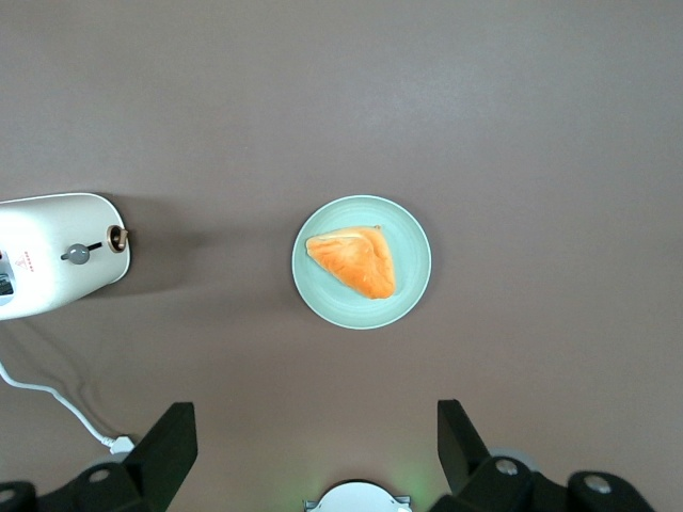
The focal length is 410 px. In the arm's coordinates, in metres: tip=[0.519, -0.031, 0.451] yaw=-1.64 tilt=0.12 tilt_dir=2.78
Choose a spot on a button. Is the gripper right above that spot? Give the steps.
Button: pixel (78, 252)
Going straight down, the gripper lands at: (351, 218)
Error right in the picture ≈ -0.308 m
Error up in the picture ≈ -0.010 m
Picture right, in the arm's axes = (cos(yaw), sin(yaw)) = (cos(-1.64), sin(-1.64)) = (-0.069, -0.998)
Picture up, in the arm's axes = (-sin(yaw), cos(yaw)) = (0.998, -0.069)
Move = error right × picture right + error up × picture up = -0.308 × (-0.069, -0.998) + (-0.010) × (0.998, -0.069) = (0.011, 0.308) m
Target = tip + move = (0.519, -0.031) + (0.011, 0.308) = (0.530, 0.277) m
Length of the move = √(0.011² + 0.308²) = 0.308 m
Lined up (within 0.02 m)? 0.308 ≥ 0.02, so no
